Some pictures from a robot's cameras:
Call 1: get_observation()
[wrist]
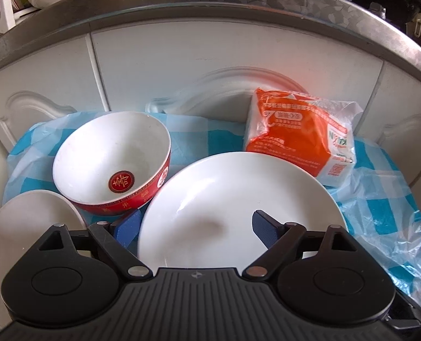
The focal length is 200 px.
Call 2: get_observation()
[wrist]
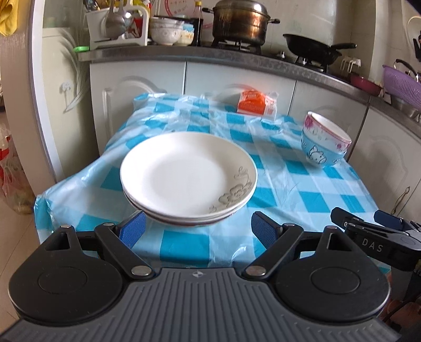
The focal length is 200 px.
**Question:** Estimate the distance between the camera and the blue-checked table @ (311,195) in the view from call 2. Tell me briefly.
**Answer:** 29.3cm.

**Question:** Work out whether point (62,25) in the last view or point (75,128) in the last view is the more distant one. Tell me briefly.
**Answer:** Point (75,128) in the last view.

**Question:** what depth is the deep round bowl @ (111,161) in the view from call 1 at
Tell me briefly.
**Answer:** Its depth is about 19.1cm.

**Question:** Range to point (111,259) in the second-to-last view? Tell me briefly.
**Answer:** The depth is 6.4cm.

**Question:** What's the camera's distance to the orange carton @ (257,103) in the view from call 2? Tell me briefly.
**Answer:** I'd say 54.3cm.

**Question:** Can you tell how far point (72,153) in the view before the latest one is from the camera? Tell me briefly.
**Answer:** 15.8cm from the camera.

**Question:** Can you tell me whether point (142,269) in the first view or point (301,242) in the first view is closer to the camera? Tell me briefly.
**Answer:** Point (142,269) in the first view is closest.

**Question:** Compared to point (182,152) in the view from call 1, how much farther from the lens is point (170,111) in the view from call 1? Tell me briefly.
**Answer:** Roughly 3.5cm.

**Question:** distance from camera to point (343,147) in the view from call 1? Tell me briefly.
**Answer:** It's roughly 16.0cm from the lens.

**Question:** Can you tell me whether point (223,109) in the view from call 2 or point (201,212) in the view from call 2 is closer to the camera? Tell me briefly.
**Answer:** Point (201,212) in the view from call 2 is closer.

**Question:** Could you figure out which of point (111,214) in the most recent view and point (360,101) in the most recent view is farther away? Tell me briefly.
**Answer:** My answer is point (360,101) in the most recent view.

